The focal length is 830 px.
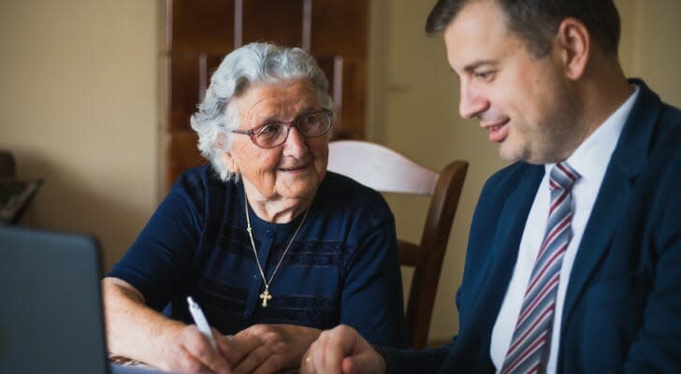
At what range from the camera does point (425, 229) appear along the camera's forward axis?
192 centimetres

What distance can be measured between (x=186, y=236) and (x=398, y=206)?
2.06m

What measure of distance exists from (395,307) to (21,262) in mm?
1022

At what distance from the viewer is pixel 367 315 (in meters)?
1.69

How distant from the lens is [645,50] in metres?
3.86

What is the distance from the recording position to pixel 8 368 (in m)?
0.84

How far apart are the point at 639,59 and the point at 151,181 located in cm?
232

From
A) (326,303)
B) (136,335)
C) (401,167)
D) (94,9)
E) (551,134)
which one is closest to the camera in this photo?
(551,134)

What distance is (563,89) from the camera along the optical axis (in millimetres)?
1149

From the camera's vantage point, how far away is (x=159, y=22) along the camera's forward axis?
129 inches

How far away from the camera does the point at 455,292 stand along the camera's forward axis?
3871mm

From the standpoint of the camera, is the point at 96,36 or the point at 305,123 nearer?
the point at 305,123

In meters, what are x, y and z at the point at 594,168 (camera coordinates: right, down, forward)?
(0.36, -0.03, 1.18)

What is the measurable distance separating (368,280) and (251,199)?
340 mm

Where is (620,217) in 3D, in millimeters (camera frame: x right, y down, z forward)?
(376, 41, 1107)

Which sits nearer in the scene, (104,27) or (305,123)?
(305,123)

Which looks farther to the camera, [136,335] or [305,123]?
[305,123]

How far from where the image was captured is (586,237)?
1138 mm

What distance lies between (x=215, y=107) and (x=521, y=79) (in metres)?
0.88

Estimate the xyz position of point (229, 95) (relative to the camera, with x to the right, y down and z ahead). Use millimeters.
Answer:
(-242, -199, 1800)

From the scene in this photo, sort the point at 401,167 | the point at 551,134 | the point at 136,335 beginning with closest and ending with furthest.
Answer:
the point at 551,134 < the point at 136,335 < the point at 401,167

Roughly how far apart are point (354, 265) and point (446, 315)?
227cm

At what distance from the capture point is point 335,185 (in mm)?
1899
